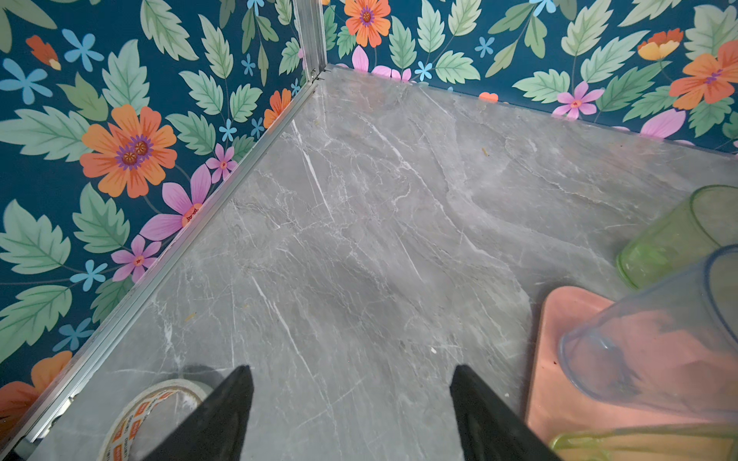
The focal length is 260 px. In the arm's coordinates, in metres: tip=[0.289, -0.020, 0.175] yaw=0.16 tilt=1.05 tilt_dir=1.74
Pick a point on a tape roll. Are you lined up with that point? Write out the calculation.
Tape roll: at (121, 434)
Where the gripper would land if lowered straight down: (353, 402)
Gap right in the picture ≈ -0.191 m
Gap up in the picture ≈ -0.020 m
Picture right, in the arm's axes = (cos(yaw), sin(yaw)) = (cos(0.16), sin(0.16)) = (0.987, 0.159)
Picture up, in the arm's axes = (-sin(yaw), cos(yaw)) = (-0.159, 0.987)
Move = gap right × picture right + gap up × picture up = -0.191 × (0.987, 0.159) + (-0.020) × (-0.159, 0.987) = (-0.185, -0.050) m
Goal = tip + move = (0.289, -0.020) + (-0.185, -0.050) = (0.104, -0.070) m
Length of the move = √((-0.185)² + (-0.050)²) = 0.192 m
Lined up (within 0.02 m)? 0.192 ≥ 0.02, so no
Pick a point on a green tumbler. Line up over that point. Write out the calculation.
Green tumbler: at (657, 261)
Where the gripper would land if lowered straight down: (353, 402)
Gap right in the picture ≈ 0.291 m
Gap up in the picture ≈ 0.103 m
Picture right, in the arm's axes = (cos(yaw), sin(yaw)) = (cos(0.16), sin(0.16)) = (0.987, 0.159)
Picture up, in the arm's axes = (-sin(yaw), cos(yaw)) = (-0.159, 0.987)
Move = gap right × picture right + gap up × picture up = 0.291 × (0.987, 0.159) + 0.103 × (-0.159, 0.987) = (0.271, 0.148) m
Goal = tip + move = (0.289, -0.020) + (0.271, 0.148) = (0.560, 0.128) m
Length of the move = √(0.271² + 0.148²) = 0.309 m
Already lined up (within 0.02 m)? 0.309 ≥ 0.02, so no
